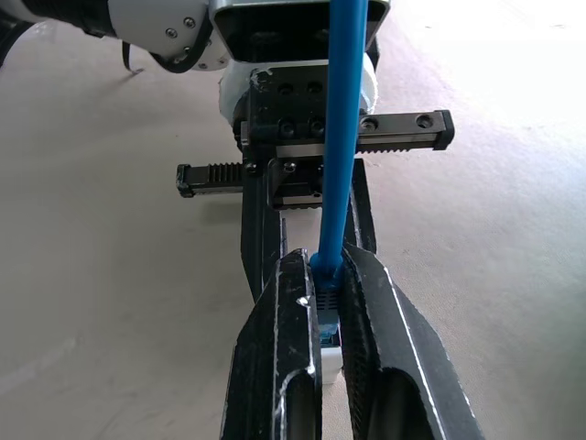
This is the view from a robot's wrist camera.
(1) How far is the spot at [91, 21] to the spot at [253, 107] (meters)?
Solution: 0.127 metres
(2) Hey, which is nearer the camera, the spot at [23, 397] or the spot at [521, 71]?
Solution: the spot at [23, 397]
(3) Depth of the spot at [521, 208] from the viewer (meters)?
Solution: 0.171 metres
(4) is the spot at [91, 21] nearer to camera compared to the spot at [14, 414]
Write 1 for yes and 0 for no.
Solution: 0
